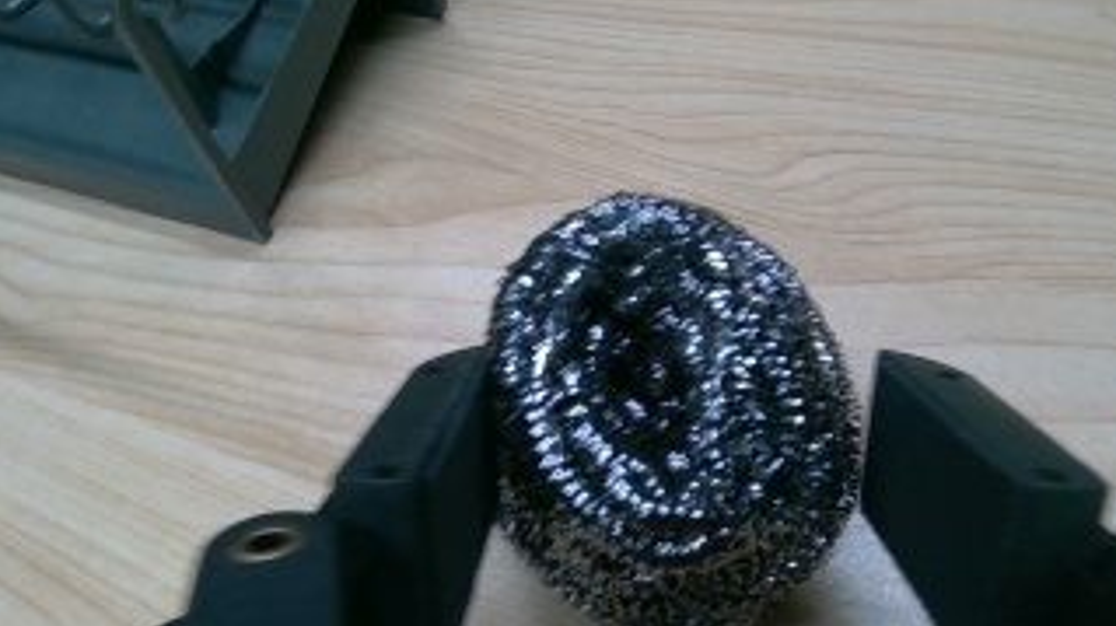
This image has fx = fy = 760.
Q: distance the rack @ (113, 78) and the scourer @ (676, 407)
Measure in centimeters. Answer in a sentence.
A: That's roughly 17.9 cm.
Q: How broad is the scourer @ (676, 407)? Measure in centimeters. Tell me briefly.
A: Approximately 5.1 cm.
Q: Which lies at the greater depth: the rack @ (113, 78) or the scourer @ (676, 407)? Answer in a sentence.
A: The rack sits farther back.
